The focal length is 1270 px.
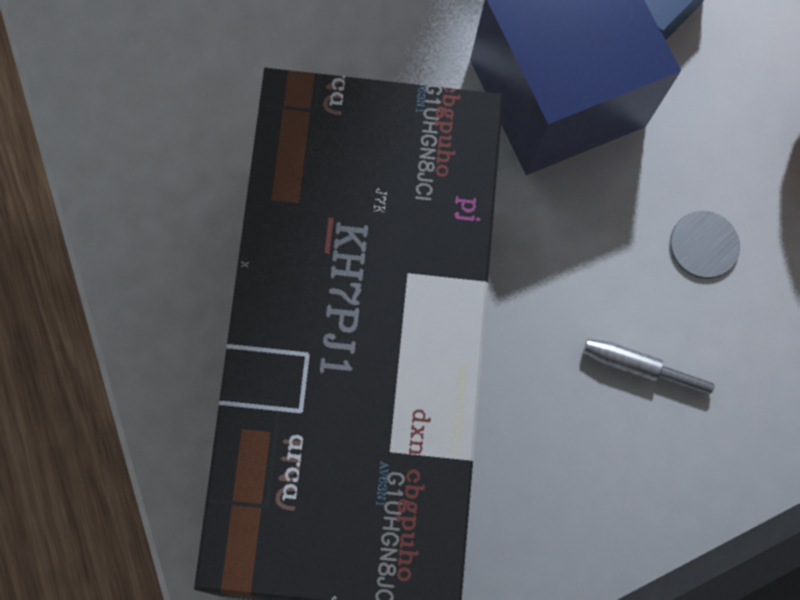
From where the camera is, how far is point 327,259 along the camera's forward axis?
0.327m

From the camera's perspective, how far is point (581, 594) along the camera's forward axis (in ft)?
1.265

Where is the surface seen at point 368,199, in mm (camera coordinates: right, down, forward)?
(-8, -26, 331)

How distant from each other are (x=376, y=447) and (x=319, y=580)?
35 millimetres

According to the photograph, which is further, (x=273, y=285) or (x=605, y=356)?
(x=605, y=356)

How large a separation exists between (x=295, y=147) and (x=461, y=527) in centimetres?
10.7

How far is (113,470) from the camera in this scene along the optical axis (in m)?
1.299

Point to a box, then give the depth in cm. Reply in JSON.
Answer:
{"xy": [354, 344], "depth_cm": 32.2}

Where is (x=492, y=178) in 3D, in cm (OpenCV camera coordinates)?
(2.4, -3.2, 33.5)

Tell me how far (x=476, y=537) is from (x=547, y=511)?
0.023 metres

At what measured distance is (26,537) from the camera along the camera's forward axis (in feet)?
4.193

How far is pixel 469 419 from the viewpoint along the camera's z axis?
1.045 feet

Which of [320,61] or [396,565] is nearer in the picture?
[396,565]

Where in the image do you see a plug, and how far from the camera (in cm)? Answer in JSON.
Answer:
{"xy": [642, 364], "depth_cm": 39.7}

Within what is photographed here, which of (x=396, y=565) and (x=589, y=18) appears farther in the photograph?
(x=589, y=18)

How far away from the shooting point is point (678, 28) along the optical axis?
0.434 metres

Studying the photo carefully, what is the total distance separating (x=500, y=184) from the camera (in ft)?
1.367

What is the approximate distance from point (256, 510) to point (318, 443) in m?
0.022

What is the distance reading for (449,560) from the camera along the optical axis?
1.016ft
